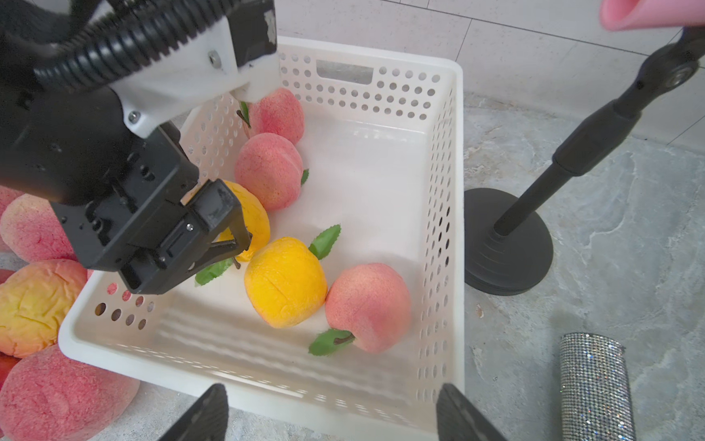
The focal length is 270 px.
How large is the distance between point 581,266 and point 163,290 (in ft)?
1.237

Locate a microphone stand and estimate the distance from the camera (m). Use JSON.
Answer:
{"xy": [508, 247], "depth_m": 0.285}

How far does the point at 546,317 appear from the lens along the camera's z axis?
10.68 inches

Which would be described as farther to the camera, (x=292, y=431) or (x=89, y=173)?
(x=292, y=431)

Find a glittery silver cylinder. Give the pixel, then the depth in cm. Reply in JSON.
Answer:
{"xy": [594, 399], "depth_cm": 21.0}

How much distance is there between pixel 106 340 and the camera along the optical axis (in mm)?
181

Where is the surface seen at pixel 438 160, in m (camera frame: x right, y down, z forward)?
(0.089, -0.058, 0.299)

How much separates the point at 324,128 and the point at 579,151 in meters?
0.268

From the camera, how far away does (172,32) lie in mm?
75

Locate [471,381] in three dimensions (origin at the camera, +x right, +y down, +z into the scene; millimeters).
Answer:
(102, 131, 238)

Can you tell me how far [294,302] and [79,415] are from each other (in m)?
0.156

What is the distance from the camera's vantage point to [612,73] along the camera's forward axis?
15.21 inches

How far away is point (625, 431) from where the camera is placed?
0.646 feet

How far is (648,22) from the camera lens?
0.412ft

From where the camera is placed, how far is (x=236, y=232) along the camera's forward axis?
17.1 cm

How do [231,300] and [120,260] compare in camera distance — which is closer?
[120,260]

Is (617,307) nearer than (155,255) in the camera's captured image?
No

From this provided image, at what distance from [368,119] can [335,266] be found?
0.624 feet

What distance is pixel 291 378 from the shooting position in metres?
0.225
